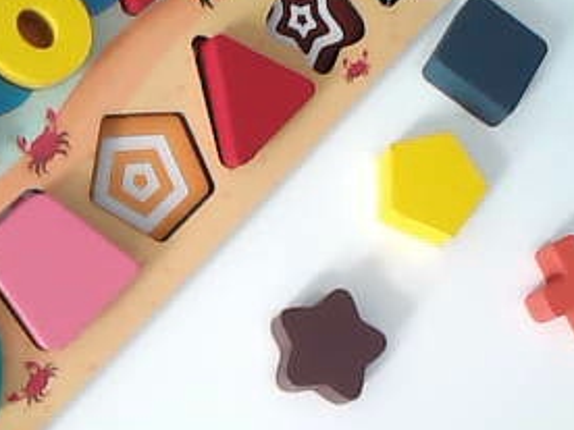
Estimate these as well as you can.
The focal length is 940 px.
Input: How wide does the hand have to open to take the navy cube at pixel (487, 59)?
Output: Looks like 1.3 inches.
